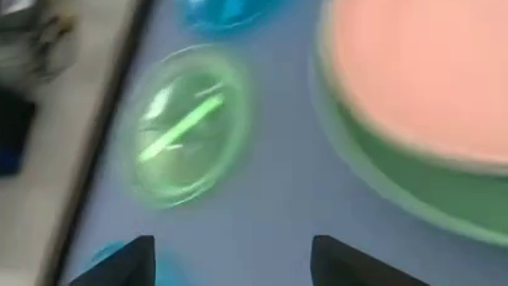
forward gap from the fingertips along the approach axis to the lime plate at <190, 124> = 28.7 centimeters.
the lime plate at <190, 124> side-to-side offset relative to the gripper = Left by 1.6 centimeters.
